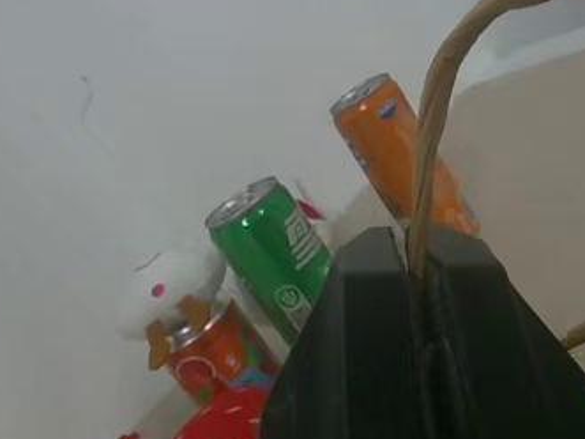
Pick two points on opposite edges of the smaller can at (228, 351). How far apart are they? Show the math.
Physical span ≈ 6.0 cm
Opposite edges: (181, 387), (255, 332)
Span in pixels = √((255 - 181)² + (387 - 332)²) = 92 px
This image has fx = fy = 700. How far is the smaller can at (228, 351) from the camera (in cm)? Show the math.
Distance = focal length · physical span / span in pixels = 700 · 6.0 / 92 = 45.7 cm
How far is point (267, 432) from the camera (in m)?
0.066
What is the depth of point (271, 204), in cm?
42.3
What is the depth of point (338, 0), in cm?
79.5
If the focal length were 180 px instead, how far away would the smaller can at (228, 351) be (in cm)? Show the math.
Distance = focal length · physical span / span in pixels = 180 · 6.0 / 92 = 11.7 cm
